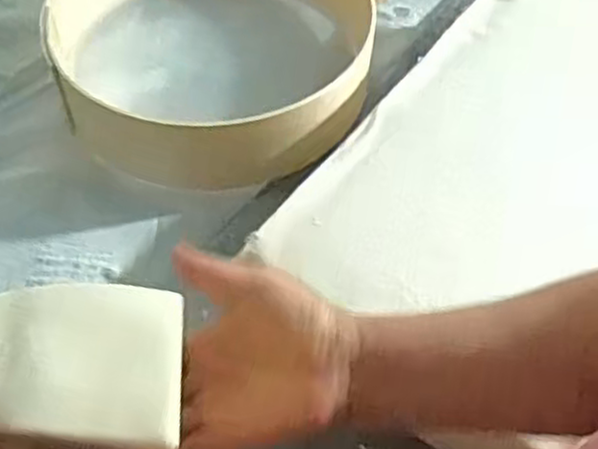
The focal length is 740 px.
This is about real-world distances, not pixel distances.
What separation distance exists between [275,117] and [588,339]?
1.082 feet

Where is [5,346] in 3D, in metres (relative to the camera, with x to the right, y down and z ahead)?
(-0.131, 0.055, 0.322)

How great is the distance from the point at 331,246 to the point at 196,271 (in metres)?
0.14

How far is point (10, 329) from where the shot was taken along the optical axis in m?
0.33

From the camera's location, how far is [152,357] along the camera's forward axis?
337mm

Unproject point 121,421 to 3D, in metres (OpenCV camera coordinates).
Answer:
(-0.076, 0.084, 0.304)

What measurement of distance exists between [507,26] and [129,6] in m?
0.37

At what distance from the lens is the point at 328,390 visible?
36.8 centimetres

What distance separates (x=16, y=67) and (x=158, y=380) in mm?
507

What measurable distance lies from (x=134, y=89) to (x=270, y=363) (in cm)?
40.0

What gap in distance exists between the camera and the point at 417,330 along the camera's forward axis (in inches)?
15.08

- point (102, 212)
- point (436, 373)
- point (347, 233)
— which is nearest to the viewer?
point (436, 373)

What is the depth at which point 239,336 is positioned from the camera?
398 mm

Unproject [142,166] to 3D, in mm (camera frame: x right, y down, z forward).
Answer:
(-133, -47, 629)

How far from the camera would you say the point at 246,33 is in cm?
76.3

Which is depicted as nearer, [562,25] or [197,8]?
[562,25]

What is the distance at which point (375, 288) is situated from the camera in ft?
1.66

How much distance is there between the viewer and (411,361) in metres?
0.37

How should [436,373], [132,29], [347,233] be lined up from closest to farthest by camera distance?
[436,373]
[347,233]
[132,29]

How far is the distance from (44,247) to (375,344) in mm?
350

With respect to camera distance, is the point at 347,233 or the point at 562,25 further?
the point at 562,25

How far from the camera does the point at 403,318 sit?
38.9 centimetres
